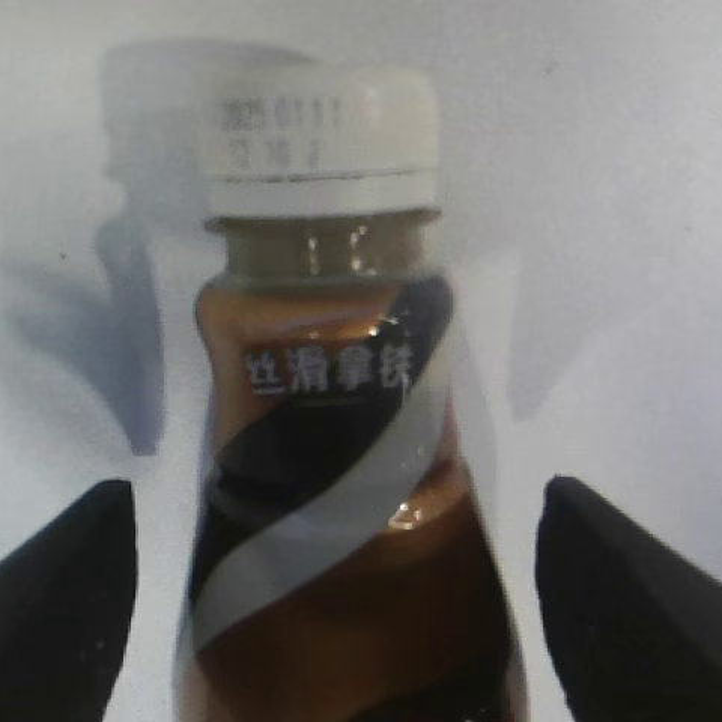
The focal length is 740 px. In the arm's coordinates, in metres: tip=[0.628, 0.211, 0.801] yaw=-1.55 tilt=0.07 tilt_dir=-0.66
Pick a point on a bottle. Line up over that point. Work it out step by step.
Bottle: pixel (345, 602)
Going straight down, the gripper lands at: (338, 530)
Offset right in the image ≈ 0.000 m
Offset up in the image ≈ 0.005 m (measured parallel to the ground, though from here the point appears below the landing spot)
Image right, in the arm's axes = (cos(yaw), sin(yaw)) = (cos(-1.55), sin(-1.55)) = (0.021, -1.000)
Image up, in the arm's axes = (-sin(yaw), cos(yaw)) = (1.000, 0.021)
Move = offset right × image right + offset up × image up = 0.000 × (0.021, -1.000) + 0.005 × (1.000, 0.021) = (0.005, 0.000) m
Target = tip + move = (0.628, 0.211) + (0.005, 0.000) = (0.633, 0.211) m
Distance to move = √(0.005² + 0.000²) = 0.005 m
Lined up already (within 0.02 m)? 0.005 < 0.02, so yes
